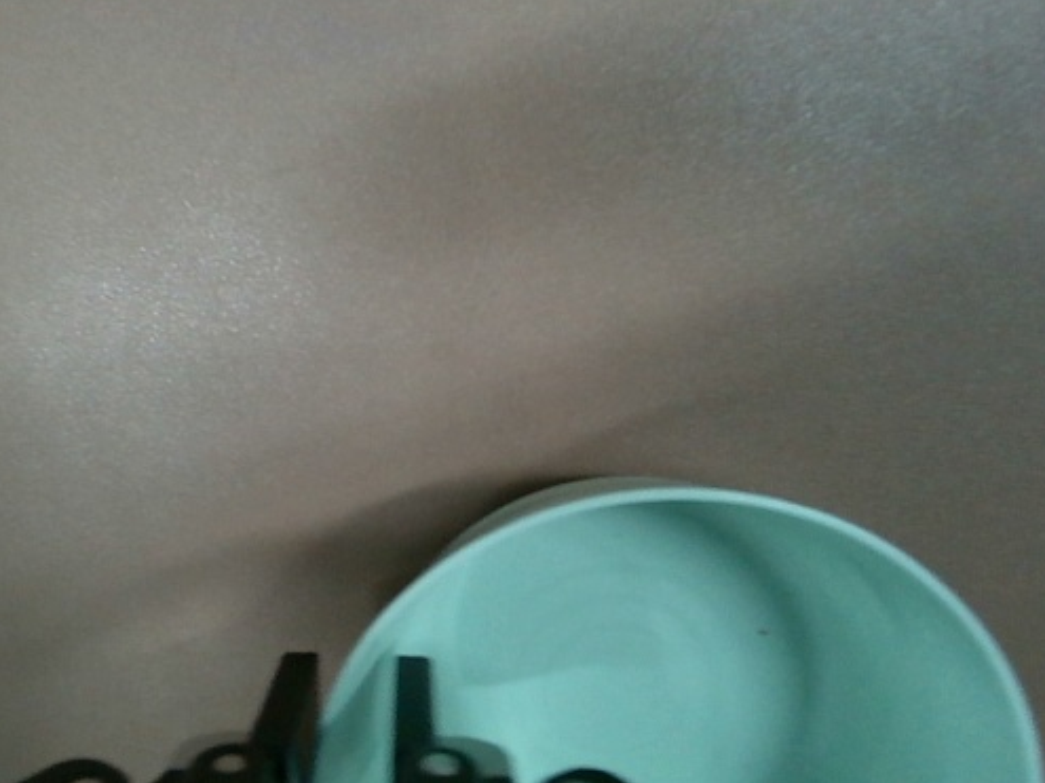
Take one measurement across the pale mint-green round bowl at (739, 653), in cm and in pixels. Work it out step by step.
Physical span ≈ 11.3 cm
Opposite edges: (330, 700), (1022, 700)
Apparent span = 1022 − 330 = 692 px
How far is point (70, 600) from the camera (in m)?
0.185
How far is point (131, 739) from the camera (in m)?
0.192
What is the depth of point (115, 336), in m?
0.170
